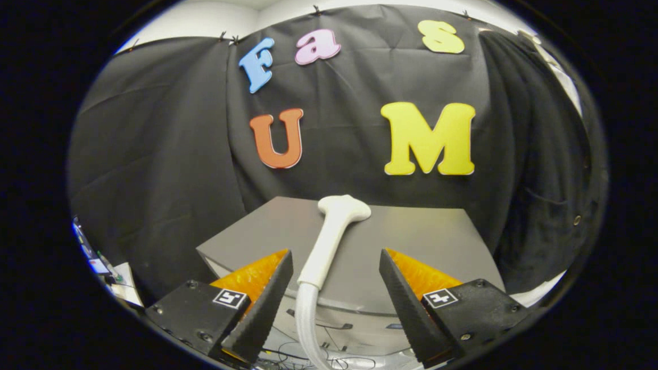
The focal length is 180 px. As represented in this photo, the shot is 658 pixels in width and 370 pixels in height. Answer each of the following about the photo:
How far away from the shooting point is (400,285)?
0.297 feet

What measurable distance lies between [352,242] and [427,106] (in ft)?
1.959

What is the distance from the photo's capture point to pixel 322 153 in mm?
822

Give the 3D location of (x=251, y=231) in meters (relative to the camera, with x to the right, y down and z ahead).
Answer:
(-0.172, 0.117, 0.369)

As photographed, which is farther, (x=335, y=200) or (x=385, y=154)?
(x=385, y=154)

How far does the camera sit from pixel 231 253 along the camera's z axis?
0.284 metres

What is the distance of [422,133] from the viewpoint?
584 mm

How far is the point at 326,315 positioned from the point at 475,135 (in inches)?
29.51

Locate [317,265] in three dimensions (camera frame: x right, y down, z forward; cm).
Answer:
(-1.7, 12.2, 22.0)

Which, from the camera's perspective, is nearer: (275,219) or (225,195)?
(275,219)

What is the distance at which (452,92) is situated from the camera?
475 millimetres

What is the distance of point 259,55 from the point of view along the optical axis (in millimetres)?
740

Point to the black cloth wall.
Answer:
[158, 144]

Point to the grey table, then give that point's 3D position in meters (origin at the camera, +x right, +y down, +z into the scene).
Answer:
[426, 240], at (0.181, 0.123, 0.296)

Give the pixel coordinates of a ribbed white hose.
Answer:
(307, 325)

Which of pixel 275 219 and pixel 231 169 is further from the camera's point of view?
pixel 231 169

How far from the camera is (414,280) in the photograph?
90 millimetres

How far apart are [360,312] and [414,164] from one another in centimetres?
61.7

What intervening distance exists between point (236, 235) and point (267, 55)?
103.0 cm

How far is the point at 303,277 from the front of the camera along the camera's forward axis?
0.203 m
